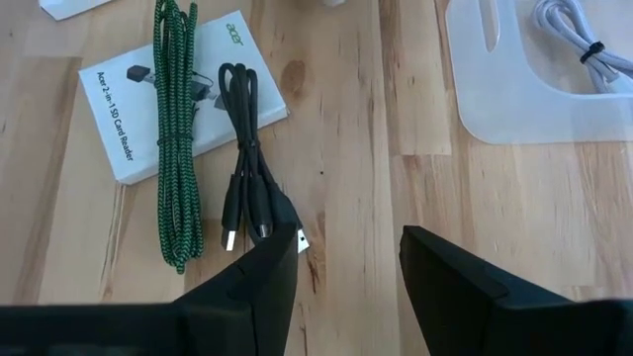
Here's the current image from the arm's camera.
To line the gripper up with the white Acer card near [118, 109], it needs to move 14.3cm left.
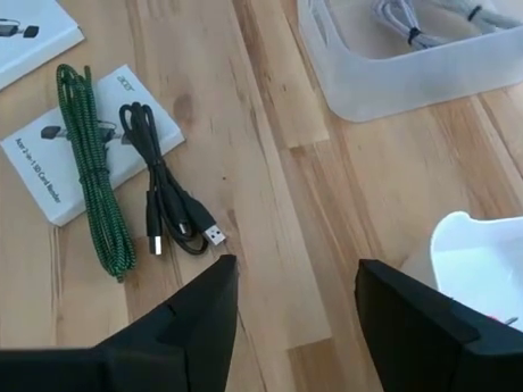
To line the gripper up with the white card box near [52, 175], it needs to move 16.9cm left.
